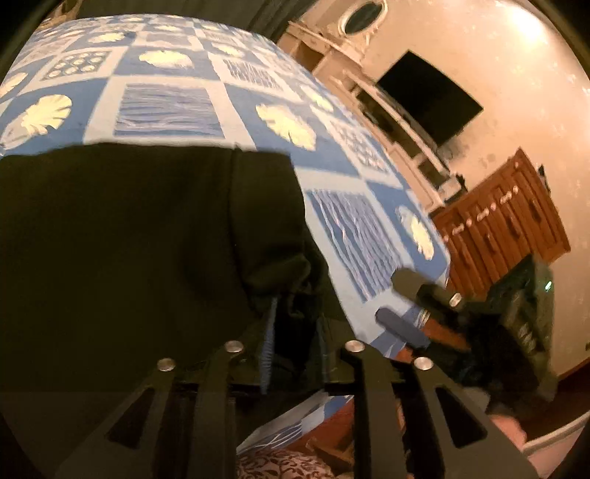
- Work out how far the dark wall screen located at column 431, row 99 is from the blue patterned bedspread located at column 166, row 107. Round it.
- The estimated distance from the blue patterned bedspread located at column 166, row 107 to the dark wall screen located at column 431, row 99 is 179 cm.
- Ranking the blue patterned bedspread located at column 166, row 107 and the dark wall screen located at column 431, row 99 by distance from the camera, which comes out farther?
- As for the blue patterned bedspread located at column 166, row 107 and the dark wall screen located at column 431, row 99, the farther away is the dark wall screen.
- Say the depth of the point at column 482, row 222. Round it.
- From the lens, the point at column 482, row 222 is about 98 cm away.
- Checking: how far is the point at column 339, row 267 from the point at column 242, row 177? Round it.
- The distance of the point at column 339, row 267 from the point at column 242, row 177 is about 16 cm.
- Please compare the point at column 405, row 232 and the point at column 253, row 192 and say which is nearer to the camera.
- From the camera's viewpoint, the closer of the point at column 405, row 232 and the point at column 253, row 192 is the point at column 253, row 192.
- Find the distance between the point at column 242, row 177 and the camera. Round it.
- The estimated depth of the point at column 242, row 177 from the camera is 14 cm.
